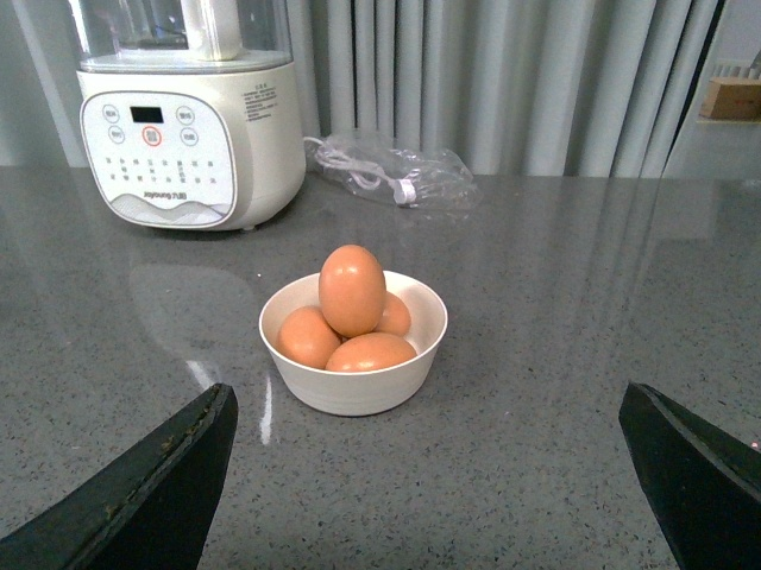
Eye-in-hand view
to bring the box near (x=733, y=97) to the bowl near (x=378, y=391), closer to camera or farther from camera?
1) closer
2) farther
1
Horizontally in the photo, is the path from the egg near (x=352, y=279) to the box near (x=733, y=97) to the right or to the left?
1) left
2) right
2
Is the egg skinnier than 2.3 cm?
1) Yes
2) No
2
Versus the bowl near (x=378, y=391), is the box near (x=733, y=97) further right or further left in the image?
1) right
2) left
1
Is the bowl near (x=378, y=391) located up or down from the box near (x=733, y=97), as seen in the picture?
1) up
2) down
2
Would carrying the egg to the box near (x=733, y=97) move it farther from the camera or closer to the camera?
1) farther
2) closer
1
